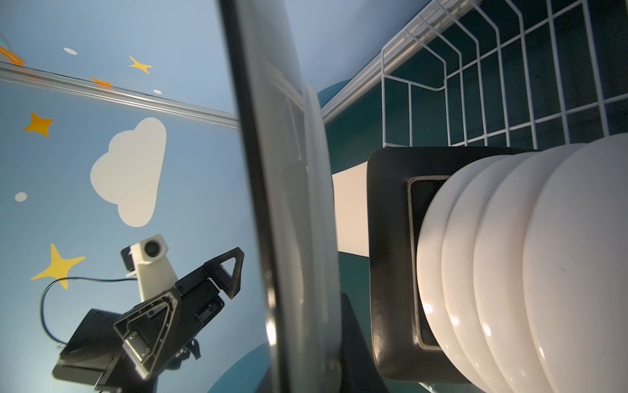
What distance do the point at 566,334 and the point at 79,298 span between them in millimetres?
907

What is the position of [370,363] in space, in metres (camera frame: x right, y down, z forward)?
(0.015, 0.047, 0.060)

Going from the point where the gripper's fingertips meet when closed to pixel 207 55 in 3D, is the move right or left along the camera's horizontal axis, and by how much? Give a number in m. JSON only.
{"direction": "left", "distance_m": 0.245}

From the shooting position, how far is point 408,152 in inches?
8.74

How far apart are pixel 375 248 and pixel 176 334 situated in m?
0.241

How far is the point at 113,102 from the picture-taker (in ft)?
2.156

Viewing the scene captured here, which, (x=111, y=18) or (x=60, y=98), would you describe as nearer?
(x=111, y=18)

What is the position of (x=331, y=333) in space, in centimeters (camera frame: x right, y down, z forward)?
(0.5, 4.5, 6.9)

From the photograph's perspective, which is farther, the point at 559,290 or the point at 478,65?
the point at 478,65

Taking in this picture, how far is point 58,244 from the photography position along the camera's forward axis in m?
0.572

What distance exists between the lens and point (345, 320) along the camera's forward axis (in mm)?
75

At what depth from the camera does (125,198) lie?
0.641m

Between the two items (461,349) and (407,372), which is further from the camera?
(407,372)

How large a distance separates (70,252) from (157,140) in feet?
1.155

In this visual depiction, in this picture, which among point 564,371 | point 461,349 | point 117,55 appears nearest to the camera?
point 564,371

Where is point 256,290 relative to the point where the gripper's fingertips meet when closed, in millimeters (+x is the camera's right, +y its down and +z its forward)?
(-206, 314, 676)

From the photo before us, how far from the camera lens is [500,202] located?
15.6 cm

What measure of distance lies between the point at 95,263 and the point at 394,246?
0.796 meters

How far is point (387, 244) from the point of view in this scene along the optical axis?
8.04 inches

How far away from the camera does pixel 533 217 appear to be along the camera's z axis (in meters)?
0.135

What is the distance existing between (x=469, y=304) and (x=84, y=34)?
0.752m

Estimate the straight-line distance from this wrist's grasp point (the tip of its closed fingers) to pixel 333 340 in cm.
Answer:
2.7

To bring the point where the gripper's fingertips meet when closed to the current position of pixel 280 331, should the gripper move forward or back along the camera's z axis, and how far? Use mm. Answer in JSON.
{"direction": "back", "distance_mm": 36}

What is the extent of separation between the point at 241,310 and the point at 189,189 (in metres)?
0.416

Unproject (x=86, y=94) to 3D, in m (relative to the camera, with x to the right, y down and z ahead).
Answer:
(-0.659, -0.227, 0.628)

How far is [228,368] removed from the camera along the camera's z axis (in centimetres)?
70.3

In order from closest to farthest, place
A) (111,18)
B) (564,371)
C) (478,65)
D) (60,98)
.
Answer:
1. (564,371)
2. (478,65)
3. (111,18)
4. (60,98)
